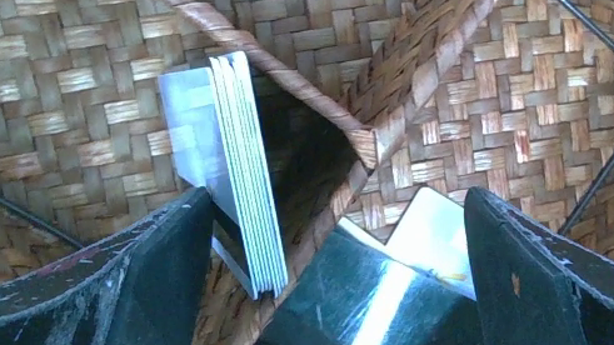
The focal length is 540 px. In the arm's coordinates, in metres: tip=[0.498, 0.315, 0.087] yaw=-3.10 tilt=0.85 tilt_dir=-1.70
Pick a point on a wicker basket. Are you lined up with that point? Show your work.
Wicker basket: at (15, 24)
Going straight down, the gripper lands at: (338, 196)
Gap right in the image ≈ -0.101 m
Gap up in the image ≈ 0.051 m
Image right, in the arm's axes = (cos(yaw), sin(yaw)) = (cos(-3.10), sin(-3.10)) = (-0.999, -0.042)
Image up, in the arm's axes = (-sin(yaw), cos(yaw)) = (0.042, -0.999)
Move = gap right × image right + gap up × image up = -0.101 × (-0.999, -0.042) + 0.051 × (0.042, -0.999) = (0.103, -0.047) m
Goal = tip + move = (0.498, 0.315) + (0.103, -0.047) = (0.601, 0.268) m
Distance to move = √(0.103² + (-0.047)²) = 0.113 m
Lined up (within 0.02 m)? 0.113 ≥ 0.02, so no
